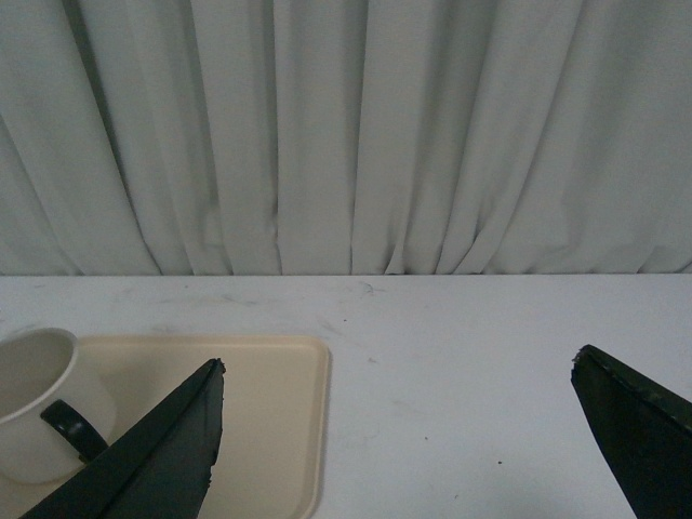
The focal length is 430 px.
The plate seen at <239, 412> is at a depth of 41 centimeters.
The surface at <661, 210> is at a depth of 55 centimeters.
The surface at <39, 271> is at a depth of 64 centimeters.
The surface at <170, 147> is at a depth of 49 centimeters.
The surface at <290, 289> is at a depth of 60 centimeters.
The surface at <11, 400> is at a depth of 34 centimeters.
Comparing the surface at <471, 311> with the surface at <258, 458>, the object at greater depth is the surface at <471, 311>.
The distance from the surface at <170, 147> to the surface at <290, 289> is 24 centimeters.
